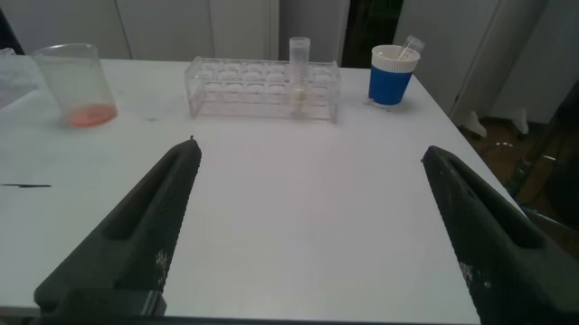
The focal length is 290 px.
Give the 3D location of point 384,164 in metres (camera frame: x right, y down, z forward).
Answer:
(0.132, -0.001, 0.396)

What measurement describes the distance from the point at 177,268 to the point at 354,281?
164 millimetres

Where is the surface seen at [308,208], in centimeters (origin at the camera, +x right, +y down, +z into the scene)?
(2.4, 4.9, 33.3)

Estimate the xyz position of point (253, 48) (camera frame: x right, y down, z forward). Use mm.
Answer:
(-131, -458, 1141)

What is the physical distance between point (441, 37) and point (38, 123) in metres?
1.58

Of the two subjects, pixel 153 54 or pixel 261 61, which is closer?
pixel 261 61

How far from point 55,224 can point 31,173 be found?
0.364 feet

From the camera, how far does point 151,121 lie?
468 millimetres

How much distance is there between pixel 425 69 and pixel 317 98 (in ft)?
4.29

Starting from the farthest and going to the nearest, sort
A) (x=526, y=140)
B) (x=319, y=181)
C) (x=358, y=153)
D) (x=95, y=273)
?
(x=526, y=140) → (x=358, y=153) → (x=319, y=181) → (x=95, y=273)

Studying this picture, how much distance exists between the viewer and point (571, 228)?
1182 mm

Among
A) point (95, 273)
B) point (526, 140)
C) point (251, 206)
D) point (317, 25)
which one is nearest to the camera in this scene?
point (95, 273)

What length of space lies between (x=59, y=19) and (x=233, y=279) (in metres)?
1.50

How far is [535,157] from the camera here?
997 millimetres

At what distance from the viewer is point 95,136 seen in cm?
43.0

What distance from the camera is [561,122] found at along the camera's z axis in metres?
0.90

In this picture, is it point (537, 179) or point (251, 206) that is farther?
point (537, 179)

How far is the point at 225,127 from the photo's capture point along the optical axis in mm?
459

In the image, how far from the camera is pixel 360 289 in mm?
262

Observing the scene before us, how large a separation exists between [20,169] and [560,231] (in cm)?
168.8

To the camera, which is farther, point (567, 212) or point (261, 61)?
point (567, 212)

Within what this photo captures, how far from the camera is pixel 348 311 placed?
24.6 cm

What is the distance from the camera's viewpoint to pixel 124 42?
135.3 centimetres
